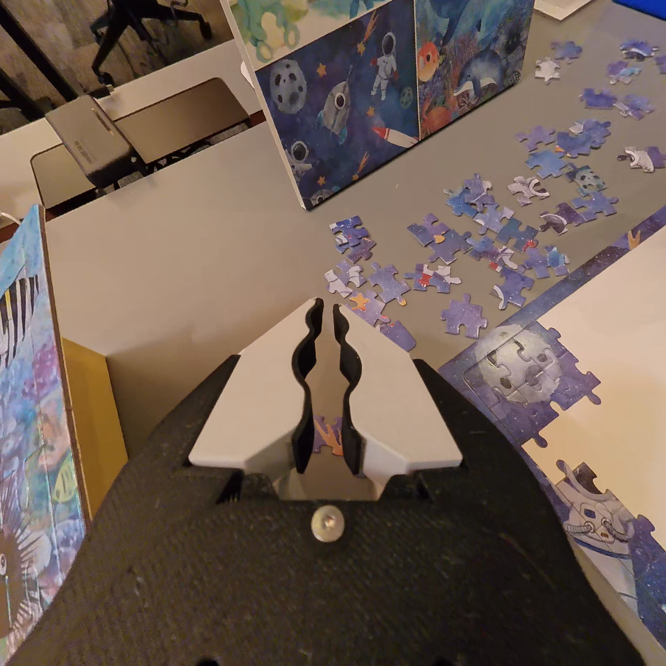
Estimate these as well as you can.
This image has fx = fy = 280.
**I'd like the distance from the camera to the puzzle board at (540, 378). Report lengths in cm. Leave out the unit.**
21.8

**Depth of the spot at pixel (8, 615) from the viewer? Report lengths in cm. Leave out the unit.**
9.2

**What's the 3D distance the puzzle board at (540, 378) to the spot at pixel (451, 615)? Report lengths in cm. Leave out the unit.**
23.0

**Which of these two is further from the camera: the spot at pixel (37, 594), the grey worktop at (180, 259)?**
grey worktop at (180, 259)

**How far off is the spot at pixel (451, 615) from whoever took this picture? Report lengths in cm. Leave out the unit.**
4.0

**I want to know how far the picture box at (360, 101) is from the camera. Report lengths in cm. Leave out the unit.**
25.0

**Report the depth value at the spot at pixel (133, 121). Report lengths in cm. Leave out the unit.**
35.2

**How far back from the lens is the spot at pixel (278, 143)? Report lengths in cm. Leave out the unit.**
23.9

